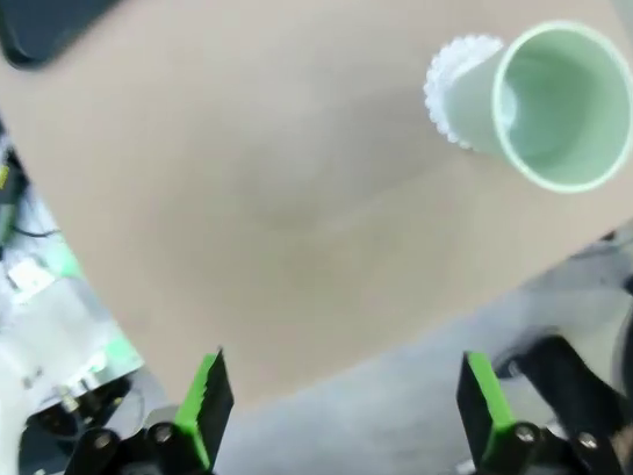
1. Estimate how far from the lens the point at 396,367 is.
About 1.249 m
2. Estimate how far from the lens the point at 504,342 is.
About 1.209 m
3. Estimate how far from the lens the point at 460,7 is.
About 0.303 m
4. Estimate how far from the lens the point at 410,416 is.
About 1.302 m
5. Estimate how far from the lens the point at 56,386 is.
About 0.466 m
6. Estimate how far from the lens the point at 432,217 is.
About 0.359 m
